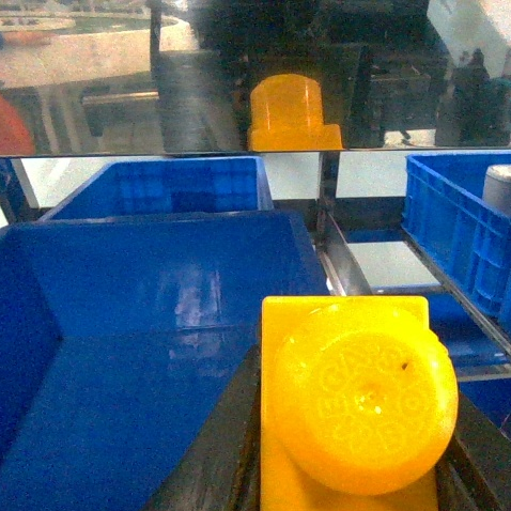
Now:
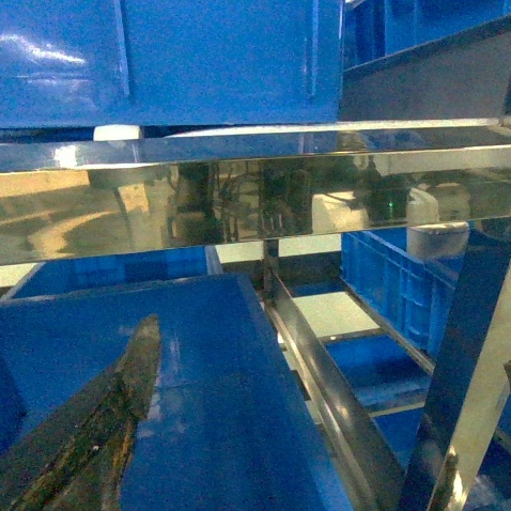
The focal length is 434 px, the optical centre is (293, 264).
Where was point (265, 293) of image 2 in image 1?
[318, 236]
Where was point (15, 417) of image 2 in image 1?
[51, 341]
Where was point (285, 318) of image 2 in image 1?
[337, 264]
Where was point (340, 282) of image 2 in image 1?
[400, 231]
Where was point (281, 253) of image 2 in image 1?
[339, 194]
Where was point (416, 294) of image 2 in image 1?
[493, 253]
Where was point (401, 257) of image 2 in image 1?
[480, 208]
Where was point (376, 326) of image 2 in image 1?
[437, 283]
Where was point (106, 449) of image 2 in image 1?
on the gripper
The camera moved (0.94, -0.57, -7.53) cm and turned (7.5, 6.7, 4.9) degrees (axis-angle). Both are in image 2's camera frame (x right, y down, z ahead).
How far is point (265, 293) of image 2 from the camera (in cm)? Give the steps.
In image 1: (318, 236)
Lens distortion: small
With the camera's turn undone = (318, 236) rotated by (-7.5, -6.7, -4.9) degrees = (267, 293)
Disparity in x = 267 - 265 = 2 px, too small to triangulate
Estimated depth ≈ 100.1 cm
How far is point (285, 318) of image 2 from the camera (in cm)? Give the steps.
In image 1: (337, 264)
Lens distortion: small
With the camera's turn undone = (337, 264) rotated by (-7.5, -6.7, -4.9) degrees = (289, 319)
Disparity in x = 289 - 285 = 4 px, too small to triangulate
Estimated depth ≈ 89.1 cm
